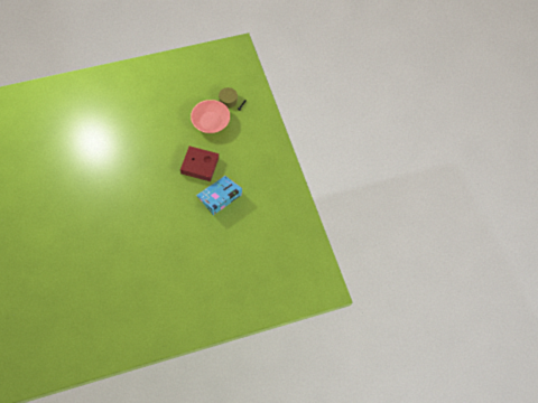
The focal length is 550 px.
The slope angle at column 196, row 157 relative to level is 1 degree.
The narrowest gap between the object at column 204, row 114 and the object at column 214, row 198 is 10cm.
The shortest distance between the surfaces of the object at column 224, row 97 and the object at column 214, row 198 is 18cm.
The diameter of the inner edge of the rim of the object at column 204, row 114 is 8cm.
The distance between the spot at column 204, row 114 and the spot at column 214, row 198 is 22cm.
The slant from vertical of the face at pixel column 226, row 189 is 62 degrees.
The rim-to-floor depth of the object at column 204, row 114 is 2cm.
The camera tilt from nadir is 25 degrees.
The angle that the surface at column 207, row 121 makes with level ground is 1 degree.
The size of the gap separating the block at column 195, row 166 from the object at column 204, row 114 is 4cm.
